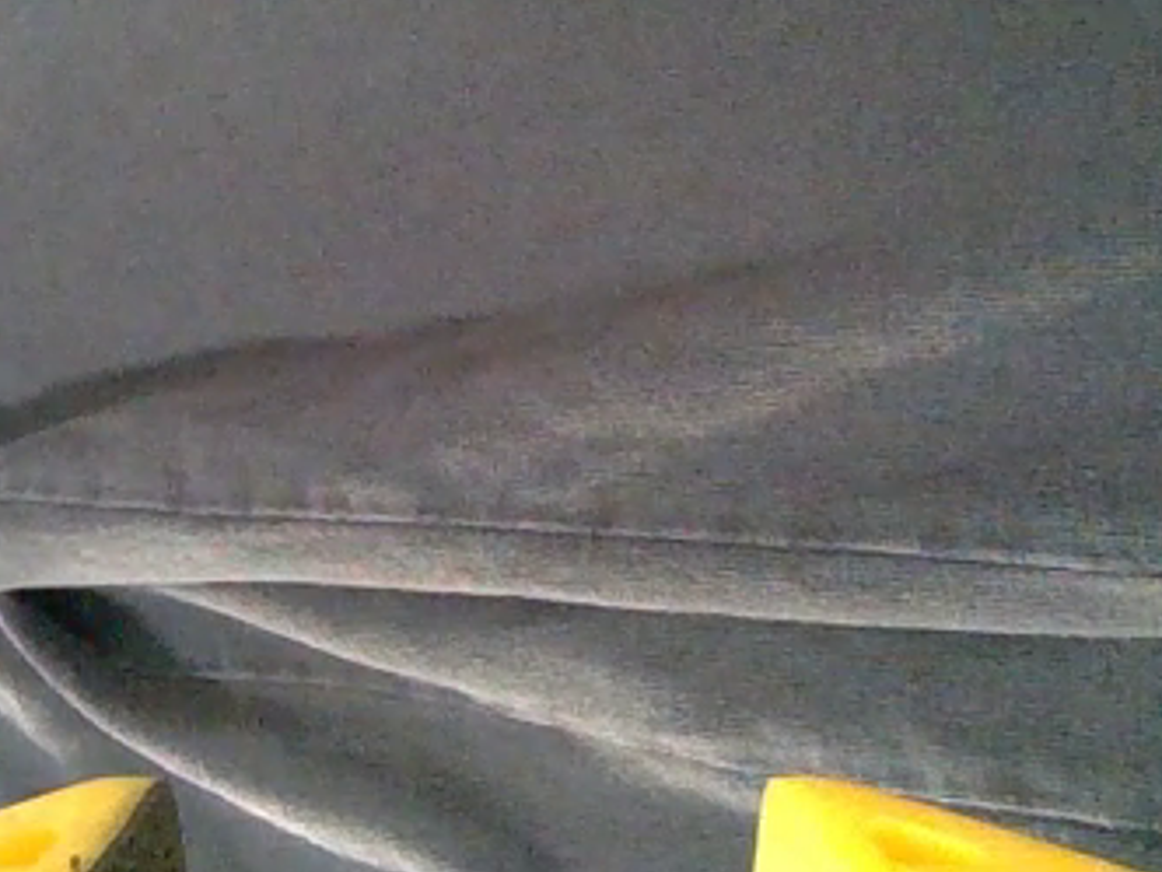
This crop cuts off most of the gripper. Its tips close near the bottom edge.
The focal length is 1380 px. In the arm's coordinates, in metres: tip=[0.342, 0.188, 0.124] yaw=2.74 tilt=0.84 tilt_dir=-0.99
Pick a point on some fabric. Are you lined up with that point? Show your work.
Fabric: at (820, 208)
Where the gripper would land if lowered straight down: (1050, 587)
Gap right in the image ~ -0.032 m
Gap up in the image ~ 0.049 m
Image right, in the arm's axes = (cos(yaw), sin(yaw)) = (cos(2.74), sin(2.74)) = (-0.920, 0.391)
Image up, in the arm's axes = (-sin(yaw), cos(yaw)) = (-0.391, -0.920)
Move = gap right * image right + gap up * image up = -0.032 * (-0.920, 0.391) + 0.049 * (-0.391, -0.920) = (0.010, -0.058) m
Target = tip + move = (0.342, 0.188) + (0.010, -0.058) = (0.352, 0.130) m
Distance to move = sqrt(0.010**2 + (-0.058)**2) = 0.059 m
Lined up (within 0.02 m)? 0.059 >= 0.02, so no
